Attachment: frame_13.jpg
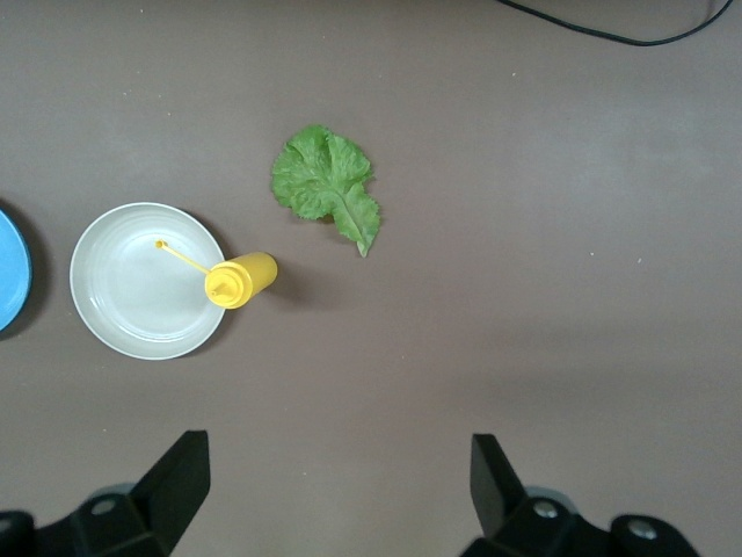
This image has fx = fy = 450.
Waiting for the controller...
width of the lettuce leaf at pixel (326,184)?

10.4 centimetres.

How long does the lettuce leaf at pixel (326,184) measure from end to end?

14.6 centimetres.

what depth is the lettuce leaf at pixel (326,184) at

55.6 centimetres.

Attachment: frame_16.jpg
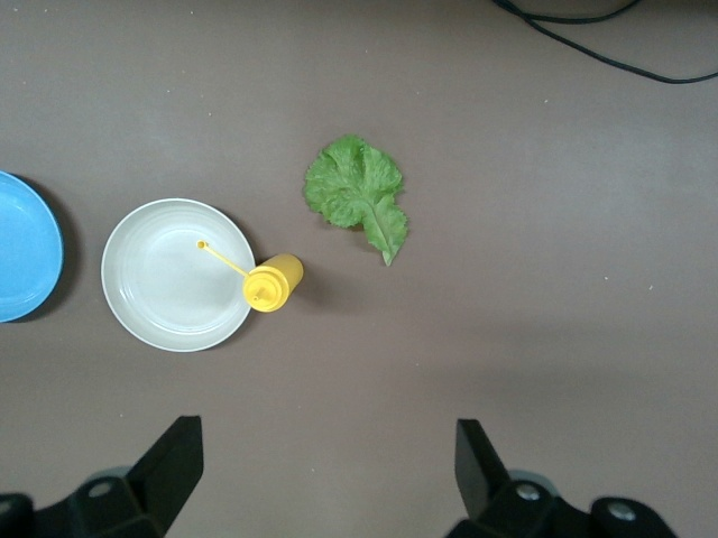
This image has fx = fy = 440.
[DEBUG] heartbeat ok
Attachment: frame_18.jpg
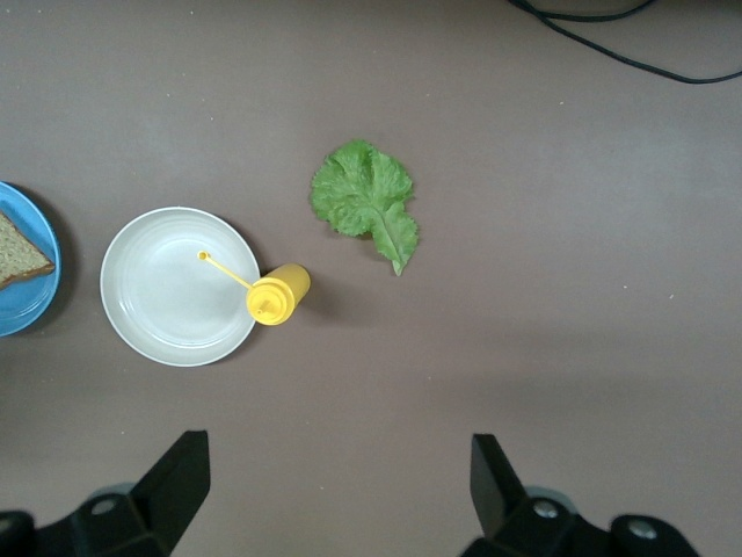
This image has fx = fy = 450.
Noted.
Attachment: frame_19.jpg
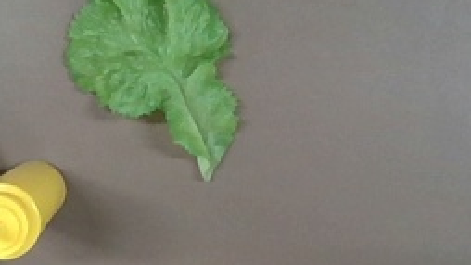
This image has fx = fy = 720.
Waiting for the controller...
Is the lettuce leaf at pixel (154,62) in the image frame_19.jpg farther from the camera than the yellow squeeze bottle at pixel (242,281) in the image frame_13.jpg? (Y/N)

Y.

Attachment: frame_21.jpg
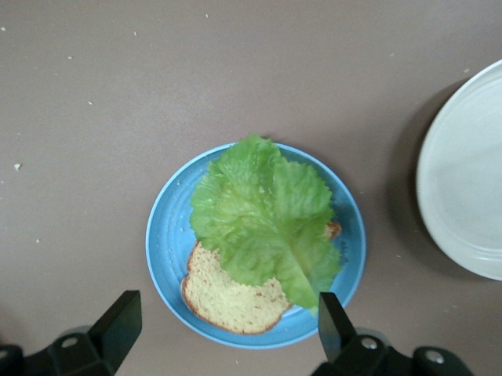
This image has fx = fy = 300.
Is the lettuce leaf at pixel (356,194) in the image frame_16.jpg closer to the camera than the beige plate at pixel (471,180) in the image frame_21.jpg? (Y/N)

N.

